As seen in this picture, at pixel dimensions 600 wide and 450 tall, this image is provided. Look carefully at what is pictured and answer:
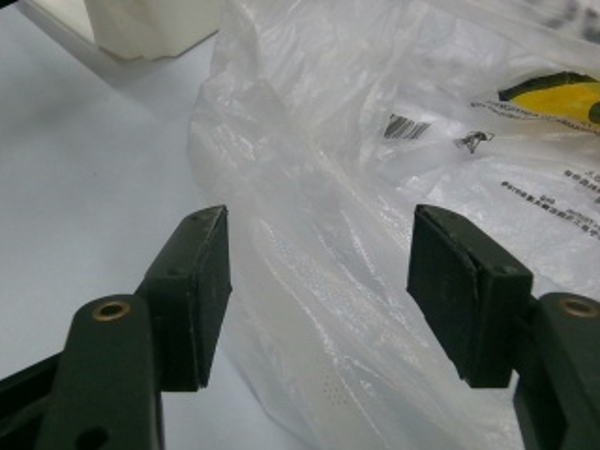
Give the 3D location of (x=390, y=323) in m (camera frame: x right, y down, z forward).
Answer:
(0.038, 0.041, 0.169)

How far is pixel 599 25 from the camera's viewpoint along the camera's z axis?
0.181 meters

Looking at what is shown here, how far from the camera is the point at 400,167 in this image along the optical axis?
0.214 meters

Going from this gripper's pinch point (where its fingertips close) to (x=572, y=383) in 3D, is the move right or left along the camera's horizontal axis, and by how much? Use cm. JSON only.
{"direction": "right", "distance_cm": 2.6}

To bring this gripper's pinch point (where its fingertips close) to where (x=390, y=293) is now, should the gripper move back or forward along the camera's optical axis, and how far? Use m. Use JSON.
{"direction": "forward", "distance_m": 0.063}

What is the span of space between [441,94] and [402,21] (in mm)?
47

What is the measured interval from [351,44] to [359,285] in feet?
0.475

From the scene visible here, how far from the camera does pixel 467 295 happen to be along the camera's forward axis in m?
0.074

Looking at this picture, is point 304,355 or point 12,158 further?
point 12,158

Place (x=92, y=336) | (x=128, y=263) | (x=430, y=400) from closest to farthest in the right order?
(x=92, y=336) < (x=430, y=400) < (x=128, y=263)

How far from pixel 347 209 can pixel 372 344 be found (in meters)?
0.065

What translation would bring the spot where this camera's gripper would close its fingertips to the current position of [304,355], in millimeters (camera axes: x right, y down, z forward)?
(-6, 47, 56)

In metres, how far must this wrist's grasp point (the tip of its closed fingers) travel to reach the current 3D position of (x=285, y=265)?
0.081

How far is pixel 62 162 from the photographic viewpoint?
0.275m

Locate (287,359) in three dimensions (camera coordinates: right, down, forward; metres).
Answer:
(-0.005, 0.055, 0.168)

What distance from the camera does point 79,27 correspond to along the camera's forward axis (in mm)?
342

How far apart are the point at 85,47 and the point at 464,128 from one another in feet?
1.099

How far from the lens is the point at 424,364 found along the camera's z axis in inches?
6.16

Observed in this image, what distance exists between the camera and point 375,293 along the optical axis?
0.177 metres

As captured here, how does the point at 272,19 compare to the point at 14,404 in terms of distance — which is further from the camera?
the point at 272,19

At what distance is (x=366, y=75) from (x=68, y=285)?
19.6cm

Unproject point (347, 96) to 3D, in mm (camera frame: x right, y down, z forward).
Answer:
(25, -68, 217)

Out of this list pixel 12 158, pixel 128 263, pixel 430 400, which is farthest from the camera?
pixel 12 158

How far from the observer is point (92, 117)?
0.300 m

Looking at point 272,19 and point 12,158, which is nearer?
point 272,19

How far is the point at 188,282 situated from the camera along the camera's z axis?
0.071 metres

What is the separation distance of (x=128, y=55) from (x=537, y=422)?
1.167 feet
